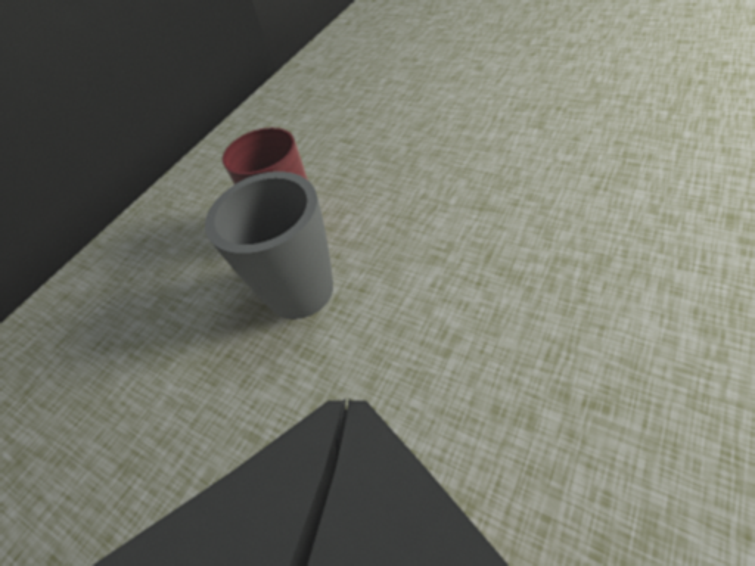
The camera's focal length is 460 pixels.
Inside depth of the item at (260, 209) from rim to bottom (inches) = 2
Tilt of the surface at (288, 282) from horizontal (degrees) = 83
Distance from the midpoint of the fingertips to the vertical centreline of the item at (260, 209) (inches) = 5
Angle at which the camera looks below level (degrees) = 51
